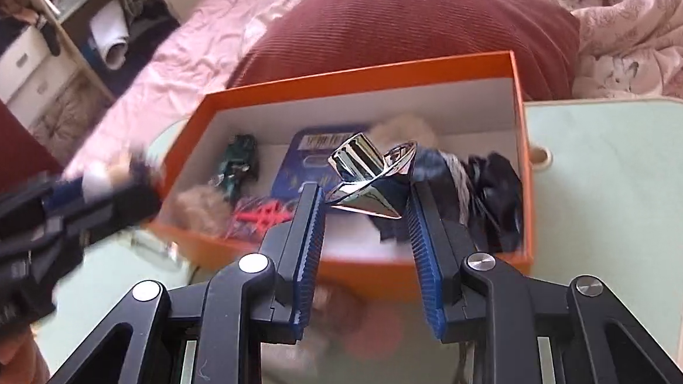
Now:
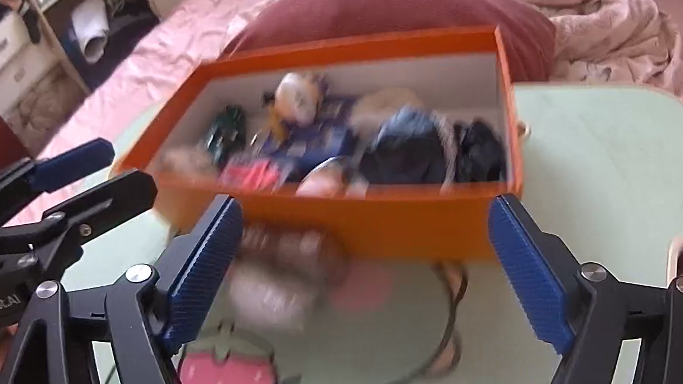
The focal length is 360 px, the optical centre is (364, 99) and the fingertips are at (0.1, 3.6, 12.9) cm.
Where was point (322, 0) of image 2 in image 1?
[332, 14]
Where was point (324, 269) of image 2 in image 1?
[335, 318]
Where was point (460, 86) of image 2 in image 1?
[474, 111]
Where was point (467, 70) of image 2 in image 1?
[481, 94]
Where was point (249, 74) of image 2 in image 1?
[257, 104]
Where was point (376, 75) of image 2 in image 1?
[387, 101]
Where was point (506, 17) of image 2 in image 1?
[524, 21]
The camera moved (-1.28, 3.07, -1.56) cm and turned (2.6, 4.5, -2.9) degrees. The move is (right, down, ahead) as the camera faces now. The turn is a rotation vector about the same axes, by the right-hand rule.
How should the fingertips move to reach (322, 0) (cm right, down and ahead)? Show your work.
Same point in image 1: (332, 14)
Lens distortion: small
With the camera's turn undone = (332, 14) rotated by (-2.6, -4.5, 2.9) degrees = (308, 28)
Shift in y = 28 - 0 = 28 px
Pixels from centre = 28 - 99 = -71 px
Depth = (focal length × move down - pixels from centre × move ahead) / shift = (360 × 3.07 - (-71) × (-1.56)) / 28 = (1105.2 - 110.76) / 28 = 994.44 / 28 = 35.5 cm
Right of the camera ≈ -4.3 cm
Down from the camera ≈ -10.1 cm
From the fingertips = (right, down, depth) - fingertips = (-4.3, -10.1, 35.5) - (0.1, 3.6, 12.9) = (-4.4, -13.7, 22.6) cm
Is that point where the fingertips would close? no
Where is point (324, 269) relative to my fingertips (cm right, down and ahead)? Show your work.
Same point in image 1: (335, 318)
Lens distortion: too large to triangulate
Depth ≈ 15.8 cm
Right of the camera ≈ -1.9 cm
Down from the camera ≈ 8.1 cm
From the fingertips = (right, down, depth) - fingertips = (-1.9, 8.1, 15.8) - (0.1, 3.6, 12.9) = (-2.0, 4.5, 2.9) cm
Is that point where the fingertips would close? no
